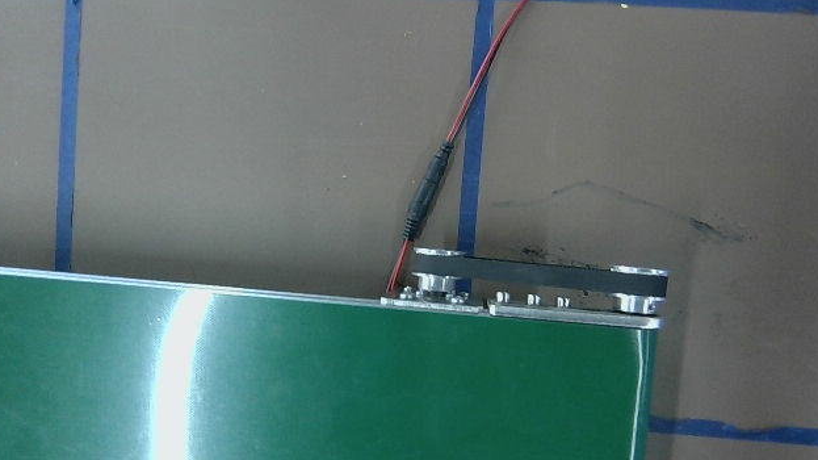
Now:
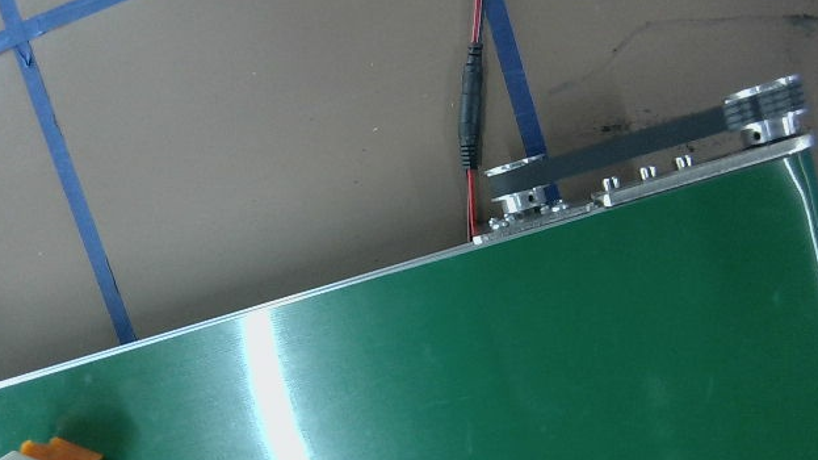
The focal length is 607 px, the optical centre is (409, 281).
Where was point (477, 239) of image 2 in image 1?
[384, 300]
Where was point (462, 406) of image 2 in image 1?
[321, 430]
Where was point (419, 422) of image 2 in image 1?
[281, 430]
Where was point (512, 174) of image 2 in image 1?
[435, 258]
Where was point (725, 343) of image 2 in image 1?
[543, 455]
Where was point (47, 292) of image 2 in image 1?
[7, 198]
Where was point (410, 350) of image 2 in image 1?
[297, 368]
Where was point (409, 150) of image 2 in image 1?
[365, 204]
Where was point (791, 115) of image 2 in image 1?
[651, 299]
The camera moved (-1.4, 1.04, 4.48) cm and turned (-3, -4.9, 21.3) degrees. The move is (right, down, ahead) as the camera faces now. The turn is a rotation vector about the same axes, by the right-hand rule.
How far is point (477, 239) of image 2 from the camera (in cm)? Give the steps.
Match in image 1: (384, 300)
Lens distortion: small
With the camera's turn undone = (384, 300) rotated by (3, 4.9, -21.3) degrees = (438, 267)
Shift in x = 438 - 477 = -39 px
Pixels from centre = 438 - 409 = 29 px
Depth = (focal length * move right - pixels from centre * move ahead) / shift = (607 * (-1.4) - 29 * 4.48) / (-39) = (-849.8 - 129.92) / (-39) = -979.72 / (-39) = 25.1 cm
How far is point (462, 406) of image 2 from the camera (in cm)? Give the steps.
Match in image 1: (321, 430)
Lens distortion: small
With the camera's turn undone = (321, 430) rotated by (3, 4.9, -21.3) degrees = (426, 409)
Shift in x = 426 - 462 = -36 px
Pixels from centre = 426 - 409 = 17 px
Depth = (focal length * move right - pixels from centre * move ahead) / shift = (607 * (-1.4) - 17 * 4.48) / (-36) = (-849.8 - 76.16) / (-36) = -925.96 / (-36) = 25.7 cm
